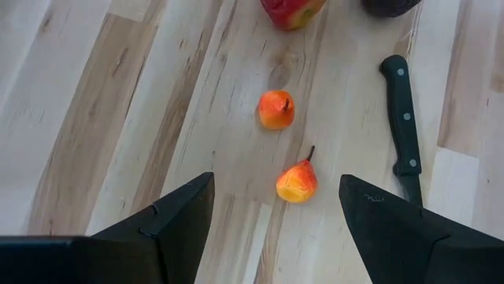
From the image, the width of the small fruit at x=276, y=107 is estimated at 3cm.
